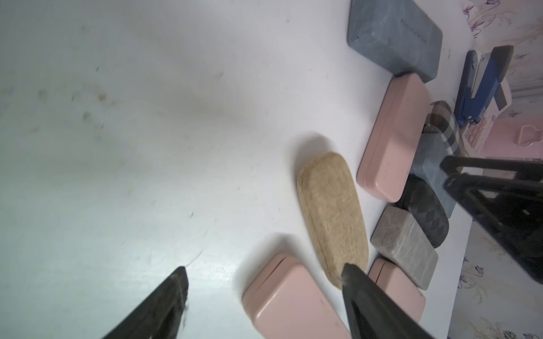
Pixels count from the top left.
Does the TCP fall short of the shut pink case at column 294, row 299 after 2.5 cm along its heading? (yes/no) Yes
Does the TCP fall short of the tan case at column 331, row 217 after 20 cm along its heading? (yes/no) No
Up or down in the image to point at the shut pink case at column 294, row 299? Down
Is the shut pink case at column 294, row 299 left or right of the gripper, and by how much? Right: 2.5 cm
do i go right to grab the tan case at column 331, row 217? (yes/no) Yes
